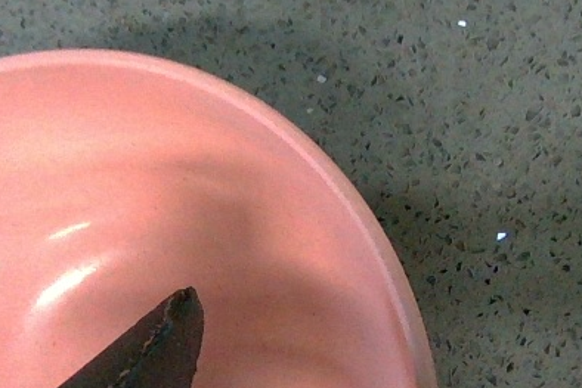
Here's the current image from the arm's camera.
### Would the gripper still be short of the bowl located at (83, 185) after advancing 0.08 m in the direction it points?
no

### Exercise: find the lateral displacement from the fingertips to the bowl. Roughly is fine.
My estimate is 0.08 m to the left.

